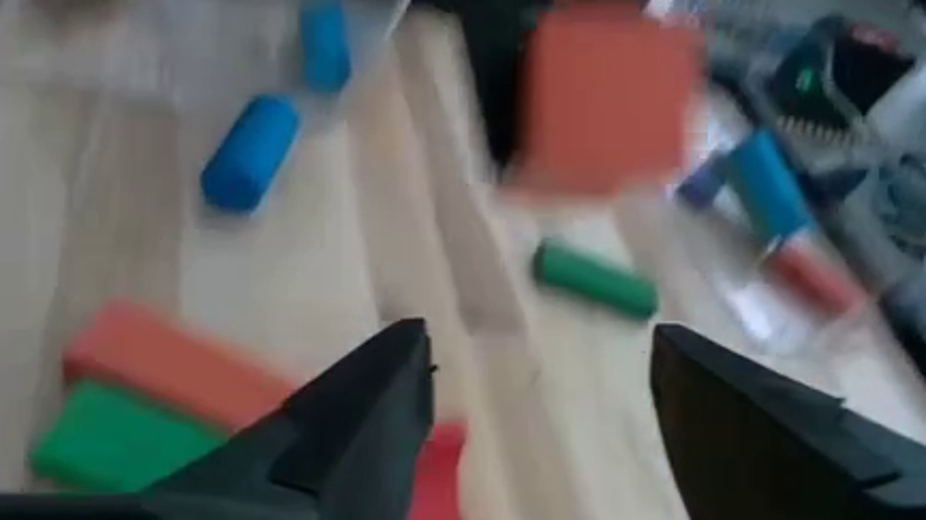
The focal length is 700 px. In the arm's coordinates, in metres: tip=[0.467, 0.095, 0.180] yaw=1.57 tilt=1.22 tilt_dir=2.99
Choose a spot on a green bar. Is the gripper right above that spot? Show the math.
Green bar: pixel (569, 270)
Going straight down, the gripper lands: below the image
Error right in the image ≈ 0.107 m
Error up in the image ≈ 0.201 m
Image right, in the arm's axes = (cos(yaw), sin(yaw)) = (cos(1.57), sin(1.57)) = (0.001, 1.000)
Image up, in the arm's axes = (-sin(yaw), cos(yaw)) = (-1.000, 0.001)
Move = error right × image right + error up × image up = 0.107 × (0.001, 1.000) + 0.201 × (-1.000, 0.001) = (-0.201, 0.107) m
New position = tip + move = (0.467, 0.095) + (-0.201, 0.107) = (0.266, 0.202) m
Distance to move = √((-0.201)² + 0.107²) = 0.228 m
Lined up (within 0.02 m)? 0.228 ≥ 0.02, so no
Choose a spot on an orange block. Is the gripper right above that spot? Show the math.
Orange block: pixel (612, 63)
Going straight down, the gripper lands: below the image
Error right in the image ≈ 0.003 m
Error up in the image ≈ 0.045 m
Image right, in the arm's axes = (cos(yaw), sin(yaw)) = (cos(1.57), sin(1.57)) = (0.001, 1.000)
Image up, in the arm's axes = (-sin(yaw), cos(yaw)) = (-1.000, 0.001)
Move = error right × image right + error up × image up = 0.003 × (0.001, 1.000) + 0.045 × (-1.000, 0.001) = (-0.045, 0.003) m
New position = tip + move = (0.467, 0.095) + (-0.045, 0.003) = (0.422, 0.098) m
Distance to move = √((-0.045)² + 0.003²) = 0.045 m
Lined up (within 0.02 m)? 0.045 ≥ 0.02, so no
